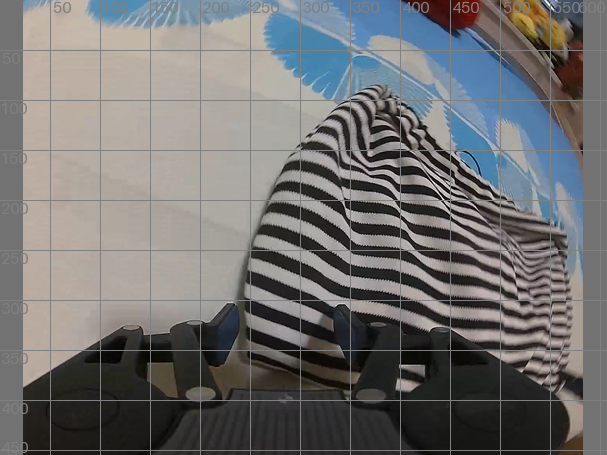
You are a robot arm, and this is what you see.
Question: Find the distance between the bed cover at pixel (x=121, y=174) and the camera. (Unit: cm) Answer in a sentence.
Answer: The bed cover at pixel (x=121, y=174) sits 20.2 cm from the camera.

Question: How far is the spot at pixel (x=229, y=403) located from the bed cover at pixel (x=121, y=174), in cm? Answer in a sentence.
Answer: A string stretched from the spot at pixel (x=229, y=403) to the bed cover at pixel (x=121, y=174) would measure 21.4 cm.

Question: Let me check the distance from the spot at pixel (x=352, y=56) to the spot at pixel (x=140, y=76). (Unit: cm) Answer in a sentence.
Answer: Taking depth into account, the spot at pixel (x=352, y=56) and the spot at pixel (x=140, y=76) are 27.8 cm apart.

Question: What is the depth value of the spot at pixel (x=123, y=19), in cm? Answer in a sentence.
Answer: The picture puts the spot at pixel (x=123, y=19) at a depth of 25.1 cm.

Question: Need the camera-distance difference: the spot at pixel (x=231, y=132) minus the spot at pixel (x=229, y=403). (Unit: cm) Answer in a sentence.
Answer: The difference in camera distance, the spot at pixel (x=231, y=132) minus the spot at pixel (x=229, y=403), is 19.3 cm.

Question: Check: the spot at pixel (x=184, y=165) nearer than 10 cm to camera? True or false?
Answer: False.

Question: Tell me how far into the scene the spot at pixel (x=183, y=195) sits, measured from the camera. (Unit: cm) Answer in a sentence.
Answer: Seen from the camera, the spot at pixel (x=183, y=195) lies at a depth of 21.6 cm.

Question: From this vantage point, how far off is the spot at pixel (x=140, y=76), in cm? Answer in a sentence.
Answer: From the lens, the spot at pixel (x=140, y=76) is about 23.5 cm away.

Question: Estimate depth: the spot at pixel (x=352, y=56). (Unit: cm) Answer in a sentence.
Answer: Measured from the camera, the spot at pixel (x=352, y=56) is 35.7 cm away.

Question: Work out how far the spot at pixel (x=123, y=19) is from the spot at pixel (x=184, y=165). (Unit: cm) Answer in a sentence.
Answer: From the spot at pixel (x=123, y=19) to the spot at pixel (x=184, y=165) it is 26.0 cm.

